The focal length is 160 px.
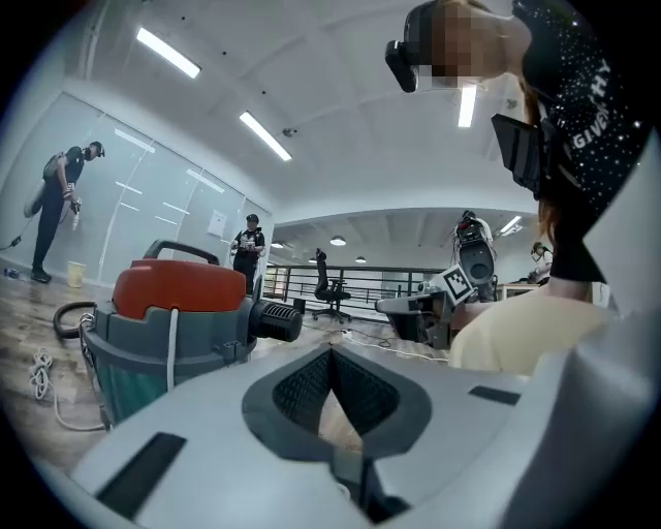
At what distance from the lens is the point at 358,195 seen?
128.31 inches

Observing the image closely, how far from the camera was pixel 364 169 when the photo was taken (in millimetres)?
3327

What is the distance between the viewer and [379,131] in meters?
2.65

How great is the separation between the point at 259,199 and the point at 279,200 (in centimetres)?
75.3

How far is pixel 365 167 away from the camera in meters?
3.33

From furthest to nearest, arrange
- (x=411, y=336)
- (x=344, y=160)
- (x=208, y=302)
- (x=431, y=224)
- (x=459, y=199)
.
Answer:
(x=431, y=224), (x=344, y=160), (x=459, y=199), (x=411, y=336), (x=208, y=302)

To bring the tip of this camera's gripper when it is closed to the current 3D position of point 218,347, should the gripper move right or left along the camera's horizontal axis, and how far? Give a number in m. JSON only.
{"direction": "left", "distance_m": 0.163}

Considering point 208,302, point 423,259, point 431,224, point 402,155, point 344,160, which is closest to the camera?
point 208,302

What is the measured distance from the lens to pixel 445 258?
5.83 m

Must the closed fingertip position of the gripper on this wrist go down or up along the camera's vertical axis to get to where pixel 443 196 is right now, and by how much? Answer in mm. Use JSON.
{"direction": "up", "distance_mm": 1375}

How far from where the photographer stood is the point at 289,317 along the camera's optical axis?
234 millimetres

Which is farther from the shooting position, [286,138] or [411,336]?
[286,138]

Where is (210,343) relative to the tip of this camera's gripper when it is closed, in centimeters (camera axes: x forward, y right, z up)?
(5.7, -17.0, -5.3)

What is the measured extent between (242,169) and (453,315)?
436.0 cm

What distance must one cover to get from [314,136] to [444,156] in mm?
2950

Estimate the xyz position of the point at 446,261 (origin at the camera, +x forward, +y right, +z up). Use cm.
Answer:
(578.1, 501.7, 14.9)

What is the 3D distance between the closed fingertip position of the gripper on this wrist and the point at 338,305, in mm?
2666

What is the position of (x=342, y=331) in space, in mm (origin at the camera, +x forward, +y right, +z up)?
(1707, 144, -758)

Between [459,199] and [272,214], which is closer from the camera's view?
[459,199]

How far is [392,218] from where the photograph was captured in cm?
497.3

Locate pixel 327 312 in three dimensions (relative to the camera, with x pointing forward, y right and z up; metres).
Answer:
(2.635, -0.034, -0.821)

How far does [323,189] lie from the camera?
3.73 m

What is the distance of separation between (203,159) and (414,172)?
4354 mm

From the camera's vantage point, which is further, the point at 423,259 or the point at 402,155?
the point at 423,259

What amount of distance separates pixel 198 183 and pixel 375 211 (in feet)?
11.69

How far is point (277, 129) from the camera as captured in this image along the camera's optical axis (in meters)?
2.74

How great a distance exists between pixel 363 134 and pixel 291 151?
5.810 feet
